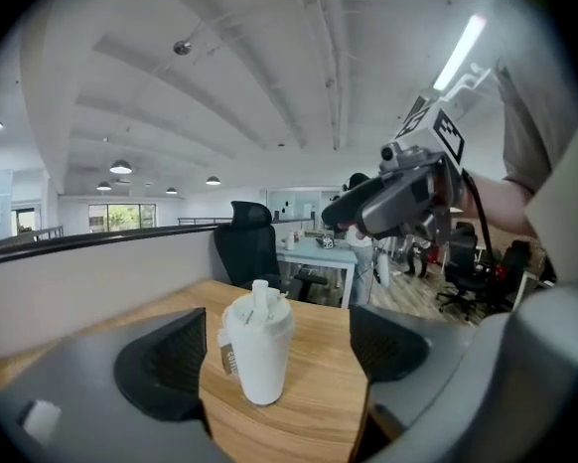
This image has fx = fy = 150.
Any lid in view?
yes

